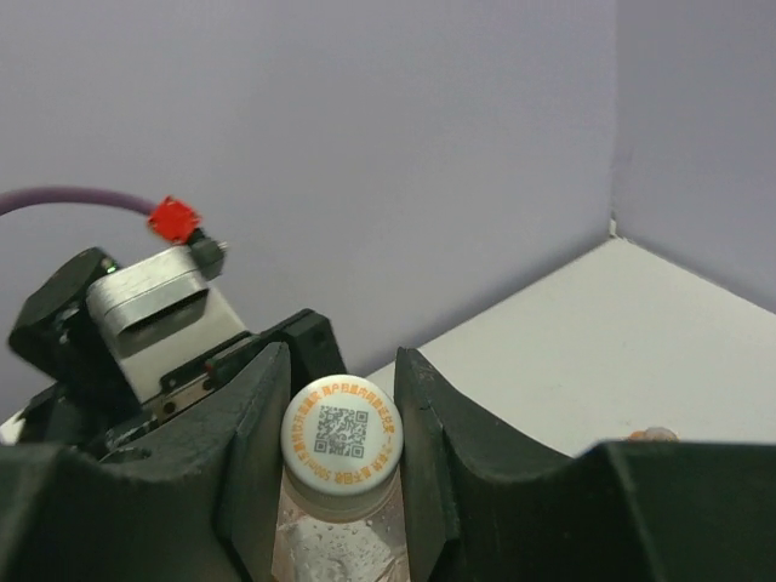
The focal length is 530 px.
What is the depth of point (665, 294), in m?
0.80
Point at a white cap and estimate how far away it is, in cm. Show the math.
Location: (340, 424)
Endpoints: (341, 375), (341, 520)
Size in the image = 520 - 375 = 145 px
Real size: about 3.4 cm
Depth = focal length * real size / size in the image = 530 * 3.4 / 145 = 12.4 cm
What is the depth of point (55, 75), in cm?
47.9
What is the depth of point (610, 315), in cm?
79.4
